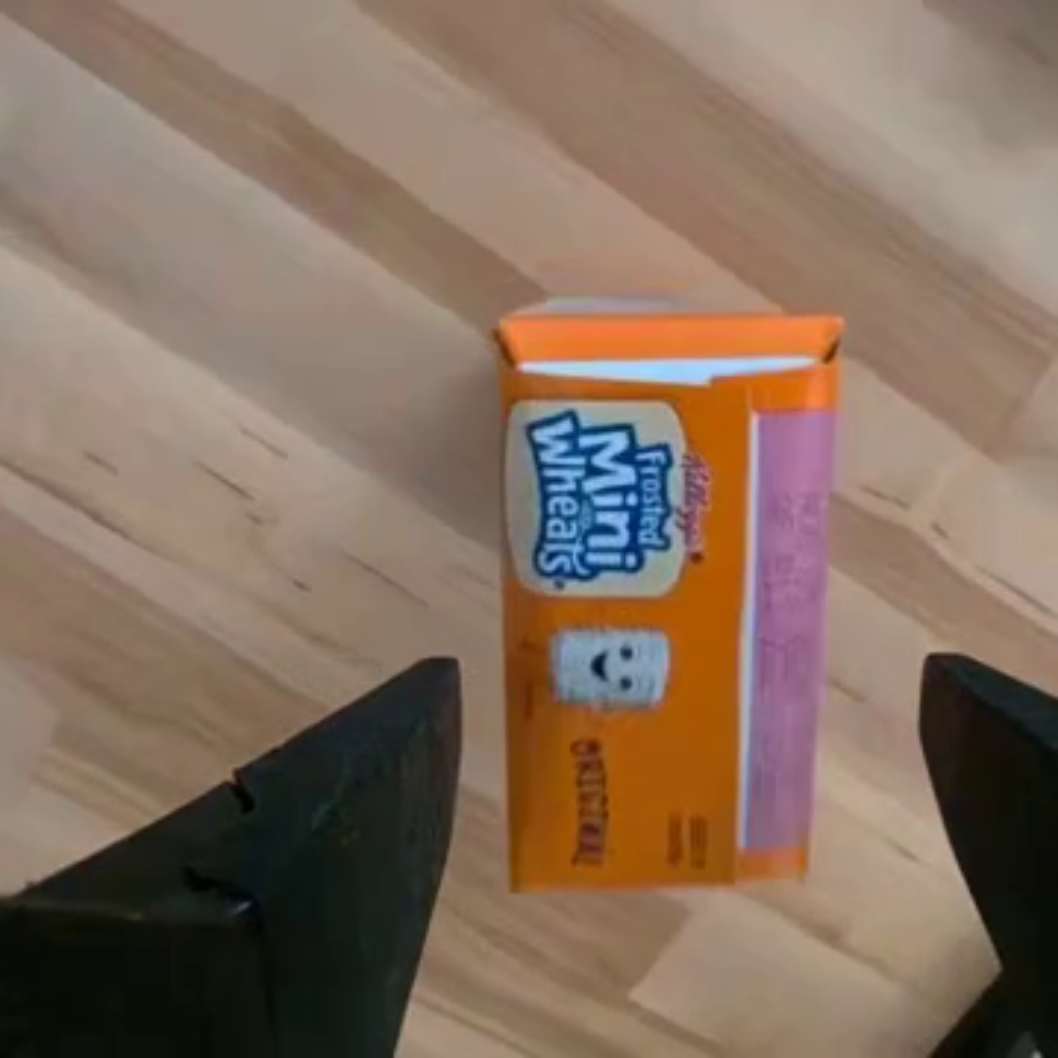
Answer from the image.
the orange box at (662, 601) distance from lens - 11 centimeters
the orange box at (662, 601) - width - 4 centimeters
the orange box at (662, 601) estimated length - 7 centimeters
